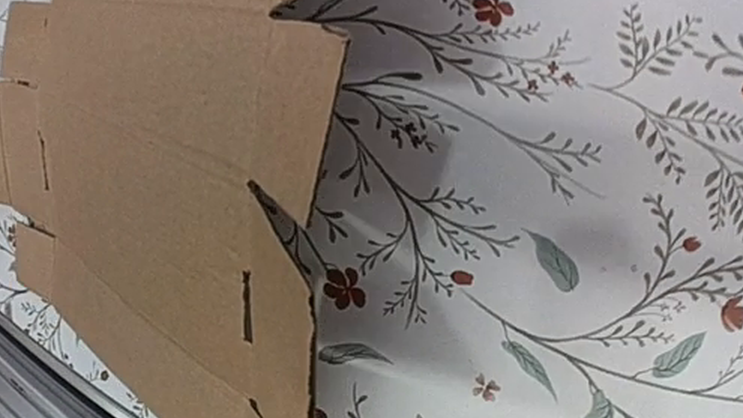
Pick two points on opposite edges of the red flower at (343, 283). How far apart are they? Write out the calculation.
Physical size ≈ 1.5 cm
Endpoints: (342, 271), (345, 307)
Size in pixels = √((345 - 342)² + (307 - 271)²) = 36 px
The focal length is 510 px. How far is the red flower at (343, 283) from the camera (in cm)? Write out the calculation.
Distance from the camera = focal length × physical size / size in pixels = 510 × 1.5 / 36 = 21.2 cm
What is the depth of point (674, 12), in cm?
13.8
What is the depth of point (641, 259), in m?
0.151
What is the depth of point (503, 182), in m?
0.173
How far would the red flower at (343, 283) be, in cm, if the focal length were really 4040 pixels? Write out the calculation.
Distance from the camera = focal length × physical size / size in pixels = 4040 × 1.5 / 36 = 168.3 cm
